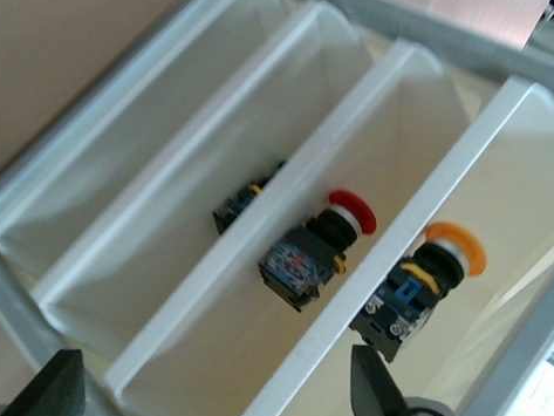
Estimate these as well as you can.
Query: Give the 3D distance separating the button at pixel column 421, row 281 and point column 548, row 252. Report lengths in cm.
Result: 7.5 centimeters
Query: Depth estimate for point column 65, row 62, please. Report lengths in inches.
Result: 10.8 inches
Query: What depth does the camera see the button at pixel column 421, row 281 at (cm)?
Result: 24.7 centimeters
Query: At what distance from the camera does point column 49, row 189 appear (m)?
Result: 0.290 meters
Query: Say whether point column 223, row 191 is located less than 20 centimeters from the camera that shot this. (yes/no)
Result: No
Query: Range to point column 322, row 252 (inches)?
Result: 9.6 inches
